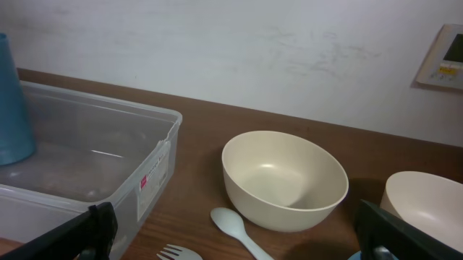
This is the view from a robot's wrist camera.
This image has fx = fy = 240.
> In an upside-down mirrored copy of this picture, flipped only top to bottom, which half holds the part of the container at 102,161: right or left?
left
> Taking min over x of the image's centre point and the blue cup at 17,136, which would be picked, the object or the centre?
the object
